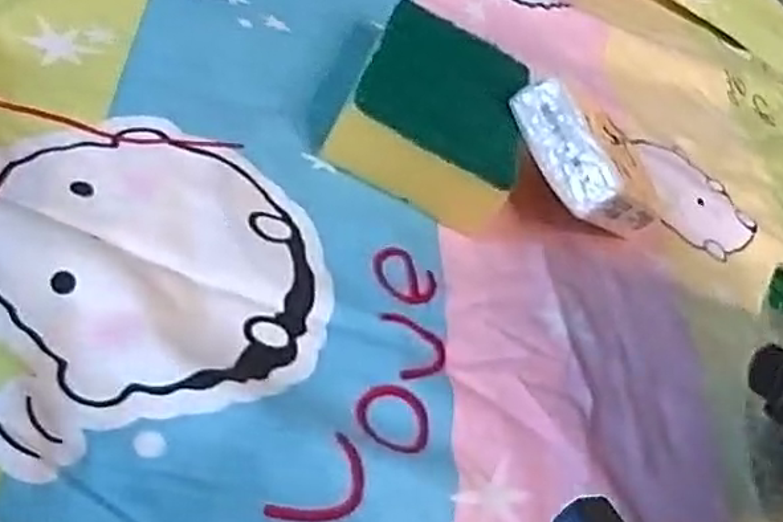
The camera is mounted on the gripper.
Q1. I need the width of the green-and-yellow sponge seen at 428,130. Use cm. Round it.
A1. 6cm, roughly.

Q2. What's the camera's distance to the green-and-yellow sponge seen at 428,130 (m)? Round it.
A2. 0.27m or so.

